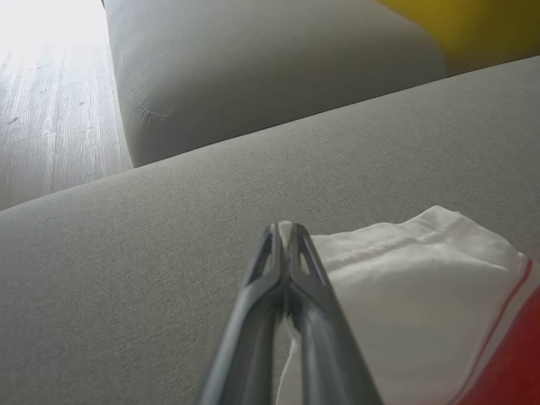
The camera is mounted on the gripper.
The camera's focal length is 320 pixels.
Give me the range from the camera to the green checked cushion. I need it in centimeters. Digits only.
no green checked cushion visible
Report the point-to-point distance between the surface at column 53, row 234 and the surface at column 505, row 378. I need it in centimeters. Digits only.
31.0
